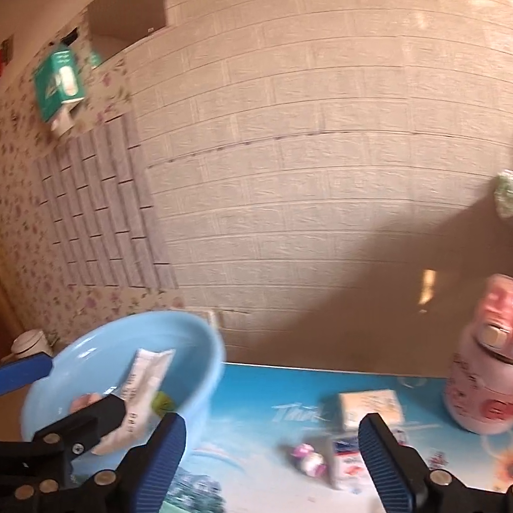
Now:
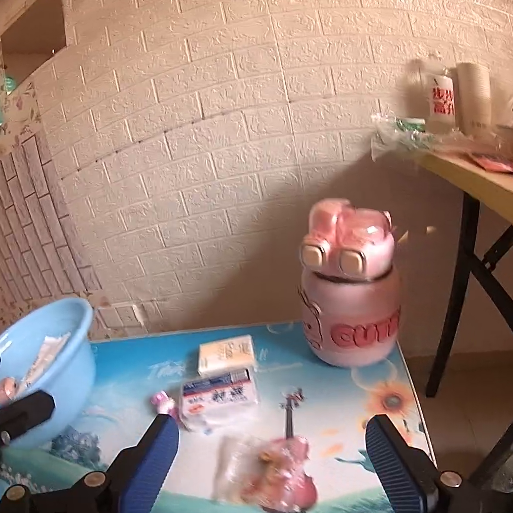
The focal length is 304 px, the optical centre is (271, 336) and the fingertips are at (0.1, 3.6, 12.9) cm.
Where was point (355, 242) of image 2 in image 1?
out of view
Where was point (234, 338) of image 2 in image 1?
[378, 391]
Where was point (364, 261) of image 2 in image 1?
out of view
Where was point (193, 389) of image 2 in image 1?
[348, 448]
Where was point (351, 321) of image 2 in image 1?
[505, 398]
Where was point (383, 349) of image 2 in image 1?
out of view
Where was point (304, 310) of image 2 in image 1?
[459, 378]
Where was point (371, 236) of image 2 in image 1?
out of view
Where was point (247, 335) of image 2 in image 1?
[390, 390]
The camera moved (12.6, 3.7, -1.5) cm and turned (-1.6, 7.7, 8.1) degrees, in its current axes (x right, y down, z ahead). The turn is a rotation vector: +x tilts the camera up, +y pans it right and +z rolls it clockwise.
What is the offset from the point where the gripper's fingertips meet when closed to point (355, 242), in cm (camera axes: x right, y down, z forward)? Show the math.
Same point in image 1: out of view, so can't triangulate
Estimated depth ≈ 23.2 cm
Right of the camera ≈ 6.8 cm
Down from the camera ≈ -7.6 cm
From the fingertips = (right, down, depth) − fingertips = (6.8, -7.6, 23.2) − (0.1, 3.6, 12.9) = (6.7, -11.2, 10.3) cm
Would closing now pinch that exact spot? no
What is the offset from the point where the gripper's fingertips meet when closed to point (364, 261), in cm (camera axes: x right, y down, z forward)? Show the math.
Same point in image 1: out of view, so can't triangulate
Estimated depth ≈ 22.8 cm
Right of the camera ≈ 7.3 cm
Down from the camera ≈ -6.0 cm
From the fingertips = (right, down, depth) − fingertips = (7.3, -6.0, 22.8) − (0.1, 3.6, 12.9) = (7.2, -9.6, 9.9) cm
Would closing now pinch that exact spot? no
